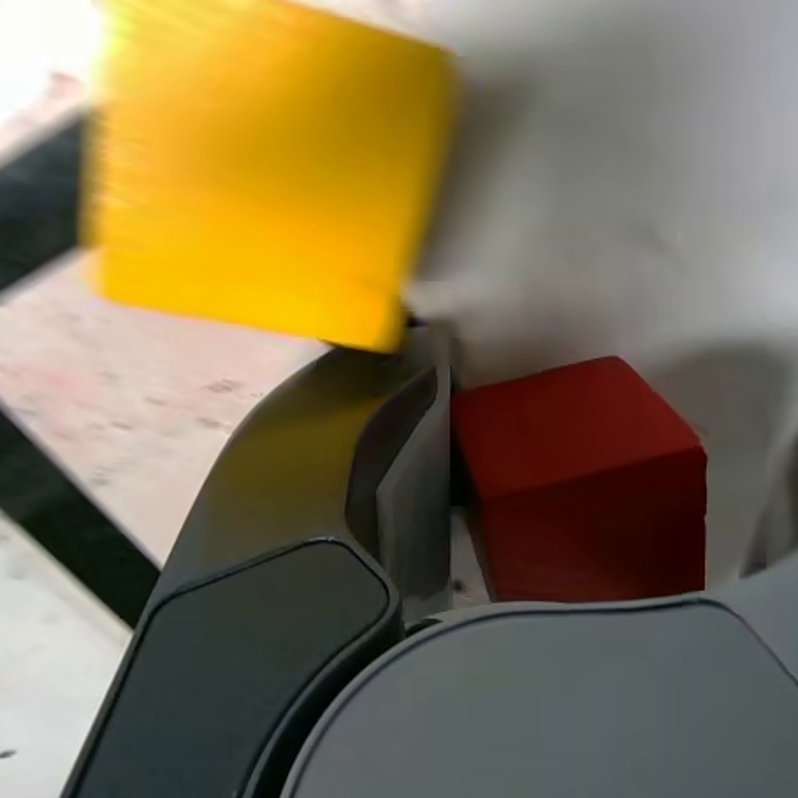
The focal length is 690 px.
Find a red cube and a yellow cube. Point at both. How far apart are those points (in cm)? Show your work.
Red cube: pixel (587, 466), depth ≈ 11.1 cm
Yellow cube: pixel (271, 145), depth ≈ 9.2 cm
Gap in the image plane ≈ 6.5 cm
Depth gap = 11.1 - 9.2 = 1.9 cm
Straight-line distance = √(gap in the image plane² + depth gap²) = √(6.5² + 1.9²) = 6.8 cm
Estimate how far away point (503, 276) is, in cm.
13.5
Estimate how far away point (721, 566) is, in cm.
17.8
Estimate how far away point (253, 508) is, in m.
0.083
